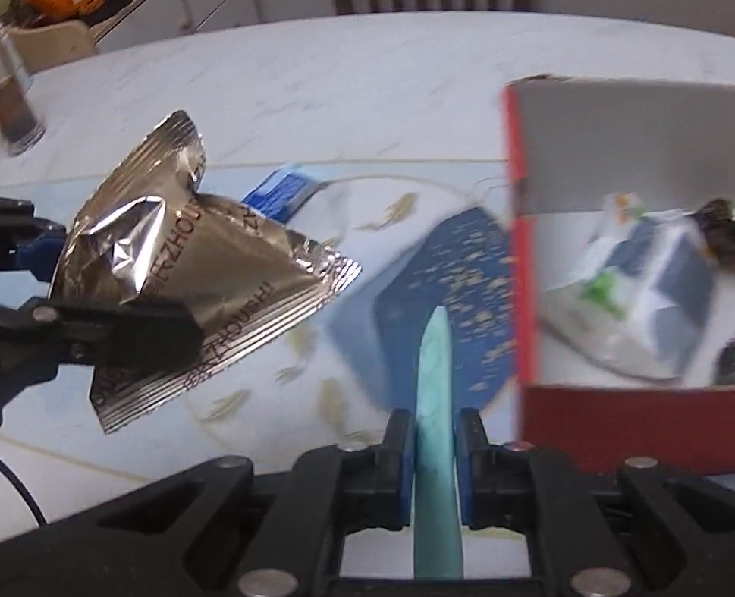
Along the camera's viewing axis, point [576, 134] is 33.3cm out.
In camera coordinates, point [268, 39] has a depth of 66.3cm.
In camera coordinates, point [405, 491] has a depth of 10.0cm.
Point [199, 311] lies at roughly 16.8cm from the camera.
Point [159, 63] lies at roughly 69.2cm from the camera.
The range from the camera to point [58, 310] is 13.4cm.
